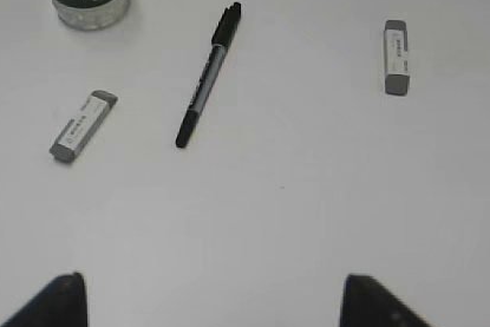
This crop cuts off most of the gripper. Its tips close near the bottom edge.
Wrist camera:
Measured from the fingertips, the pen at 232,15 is 14.2 inches away.
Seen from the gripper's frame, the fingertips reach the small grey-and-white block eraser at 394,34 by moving 5.6 inches to the right, 0.1 inches up and 13.5 inches forward.
